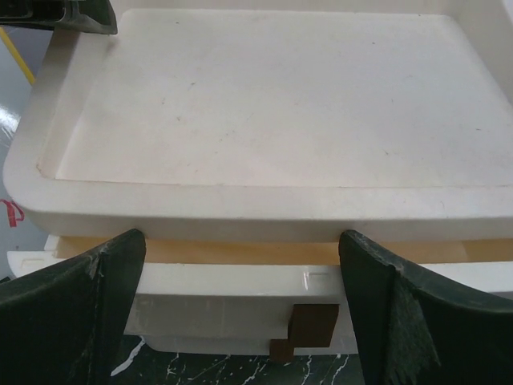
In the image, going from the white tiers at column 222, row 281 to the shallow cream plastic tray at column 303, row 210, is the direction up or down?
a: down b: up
b: up
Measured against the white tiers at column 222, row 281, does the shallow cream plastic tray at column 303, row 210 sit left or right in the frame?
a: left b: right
b: right
